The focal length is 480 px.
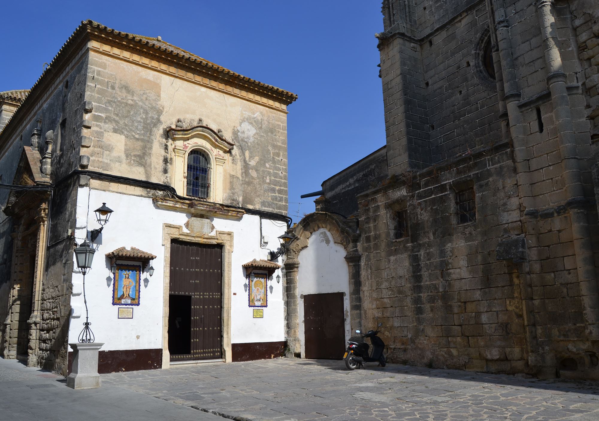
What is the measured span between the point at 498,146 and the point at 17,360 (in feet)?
47.2

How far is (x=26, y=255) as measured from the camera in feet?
48.9

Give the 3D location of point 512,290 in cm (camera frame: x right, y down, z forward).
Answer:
(401, 150, 905)

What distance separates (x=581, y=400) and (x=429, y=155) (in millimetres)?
9115

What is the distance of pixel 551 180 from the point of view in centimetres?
853

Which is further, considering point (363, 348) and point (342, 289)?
point (342, 289)

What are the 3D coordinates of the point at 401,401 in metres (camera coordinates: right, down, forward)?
(1.41, 2.66, 6.68)

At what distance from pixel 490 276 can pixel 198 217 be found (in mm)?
7678

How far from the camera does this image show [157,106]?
1322 centimetres

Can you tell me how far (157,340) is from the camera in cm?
1188

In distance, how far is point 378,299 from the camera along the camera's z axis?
1193 cm

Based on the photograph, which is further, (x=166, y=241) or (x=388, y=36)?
(x=388, y=36)

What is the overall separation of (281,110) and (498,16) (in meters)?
7.94

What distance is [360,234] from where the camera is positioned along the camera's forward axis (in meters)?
12.7

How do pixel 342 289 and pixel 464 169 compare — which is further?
pixel 342 289

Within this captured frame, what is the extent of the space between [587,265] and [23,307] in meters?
14.9

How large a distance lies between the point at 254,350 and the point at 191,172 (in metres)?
5.36

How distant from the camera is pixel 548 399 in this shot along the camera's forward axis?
6.49 m

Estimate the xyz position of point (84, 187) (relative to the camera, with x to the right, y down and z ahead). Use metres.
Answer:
(-5.10, -0.55, 11.40)

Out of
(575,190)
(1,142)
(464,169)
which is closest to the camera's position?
(575,190)

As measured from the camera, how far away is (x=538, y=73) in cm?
904

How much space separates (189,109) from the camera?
13.8 metres

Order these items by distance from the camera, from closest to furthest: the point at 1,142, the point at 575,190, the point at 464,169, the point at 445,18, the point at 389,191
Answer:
the point at 575,190 < the point at 464,169 < the point at 389,191 < the point at 445,18 < the point at 1,142
